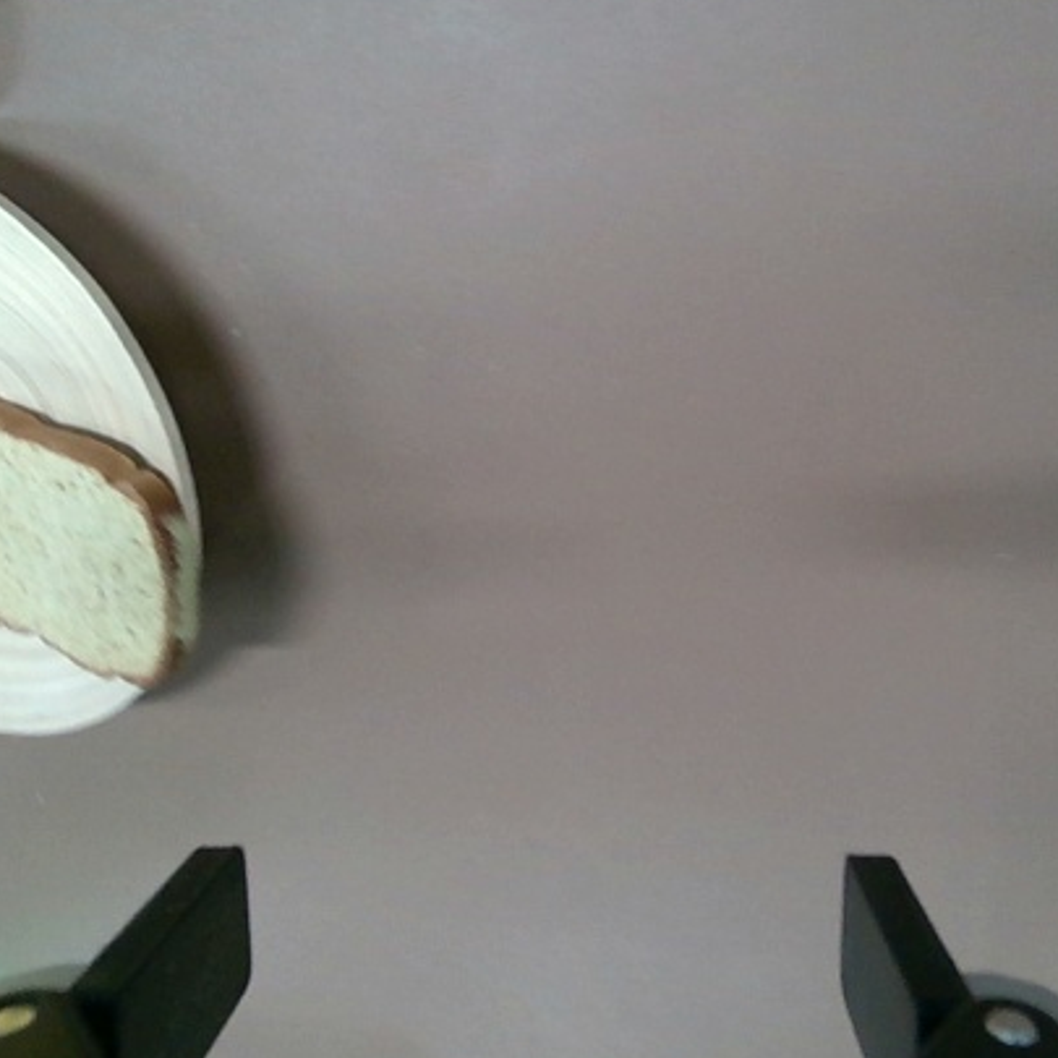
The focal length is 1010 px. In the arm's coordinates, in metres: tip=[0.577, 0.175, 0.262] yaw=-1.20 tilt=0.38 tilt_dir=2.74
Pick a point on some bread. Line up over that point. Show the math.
Bread: pixel (74, 544)
Spot straight below the gripper: (764, 420)
Gap right in the image ~ -0.299 m
Gap up in the image ~ -0.065 m
Image right, in the arm's axes = (cos(yaw), sin(yaw)) = (cos(-1.20), sin(-1.20)) = (0.362, -0.932)
Image up, in the arm's axes = (-sin(yaw), cos(yaw)) = (0.932, 0.362)
Move = gap right * image right + gap up * image up = -0.299 * (0.362, -0.932) + (-0.065) * (0.932, 0.362) = (-0.169, 0.255) m
Target = tip + move = (0.577, 0.175) + (-0.169, 0.255) = (0.408, 0.430) m
Distance to move = sqrt((-0.169)**2 + 0.255**2) = 0.306 m
Already lined up (within 0.02 m)? 0.306 >= 0.02, so no
